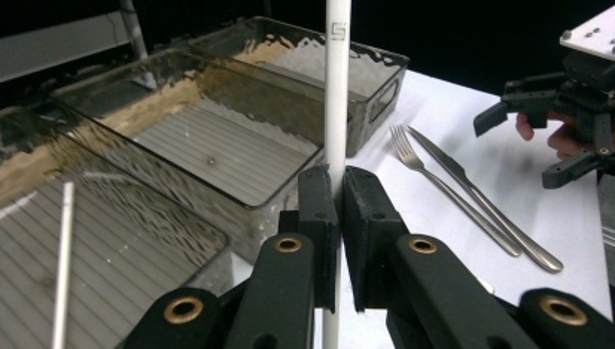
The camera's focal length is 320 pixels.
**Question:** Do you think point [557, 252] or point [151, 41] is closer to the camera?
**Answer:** That's point [557, 252].

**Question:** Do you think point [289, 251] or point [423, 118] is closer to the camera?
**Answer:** That's point [289, 251].

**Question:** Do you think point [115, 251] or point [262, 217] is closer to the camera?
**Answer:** That's point [262, 217].

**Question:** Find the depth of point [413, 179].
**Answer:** About 36.8 cm.

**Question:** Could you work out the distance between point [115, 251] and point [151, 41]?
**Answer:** Approximately 228.3 cm.

